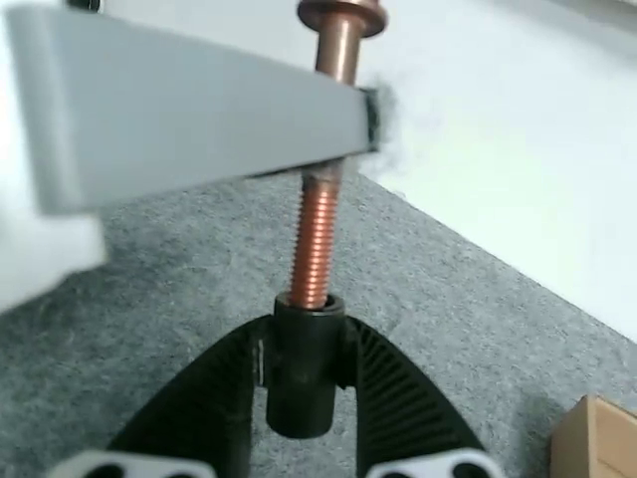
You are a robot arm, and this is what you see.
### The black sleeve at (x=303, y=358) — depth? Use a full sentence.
The black sleeve at (x=303, y=358) sits 116 millimetres from the camera.

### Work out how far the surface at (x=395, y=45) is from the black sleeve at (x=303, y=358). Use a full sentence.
Going straight from the surface at (x=395, y=45) to the black sleeve at (x=303, y=358) covers 411 millimetres.

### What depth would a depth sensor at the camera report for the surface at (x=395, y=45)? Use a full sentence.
The estimated depth of the surface at (x=395, y=45) from the camera is 452 millimetres.

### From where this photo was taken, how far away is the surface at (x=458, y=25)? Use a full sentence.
The surface at (x=458, y=25) is at a depth of 418 millimetres.

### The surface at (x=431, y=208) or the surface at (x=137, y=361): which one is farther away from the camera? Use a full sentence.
Seen from the camera, of the surface at (x=431, y=208) and the surface at (x=137, y=361) the further one is the surface at (x=431, y=208).

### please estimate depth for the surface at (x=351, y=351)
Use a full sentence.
The z-distance from the camera to the surface at (x=351, y=351) is 119 millimetres.

